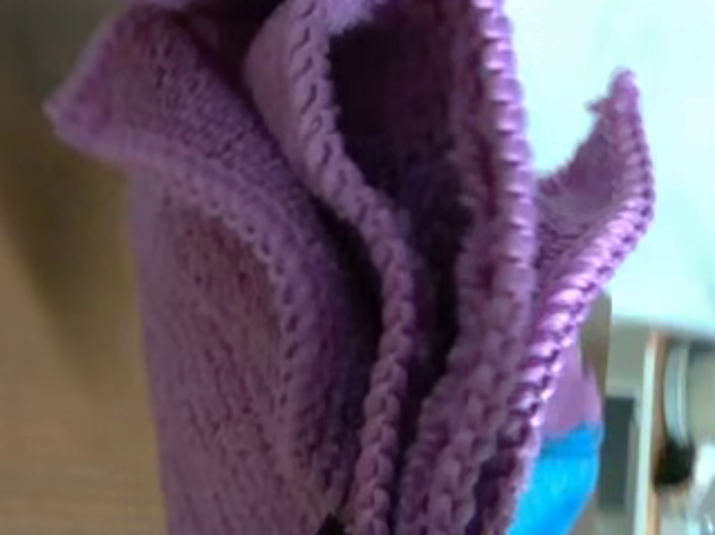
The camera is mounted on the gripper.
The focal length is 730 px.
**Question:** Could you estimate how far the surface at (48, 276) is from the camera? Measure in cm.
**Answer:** Roughly 27.2 cm.

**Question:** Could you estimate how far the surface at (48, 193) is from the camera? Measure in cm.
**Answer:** Roughly 27.1 cm.

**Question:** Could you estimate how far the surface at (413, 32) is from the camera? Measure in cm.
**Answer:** Roughly 8.8 cm.

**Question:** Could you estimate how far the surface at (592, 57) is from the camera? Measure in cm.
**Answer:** Roughly 47.8 cm.

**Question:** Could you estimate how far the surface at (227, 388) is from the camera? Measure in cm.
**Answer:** Roughly 11.9 cm.

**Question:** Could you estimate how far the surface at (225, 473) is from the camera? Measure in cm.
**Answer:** Roughly 12.0 cm.

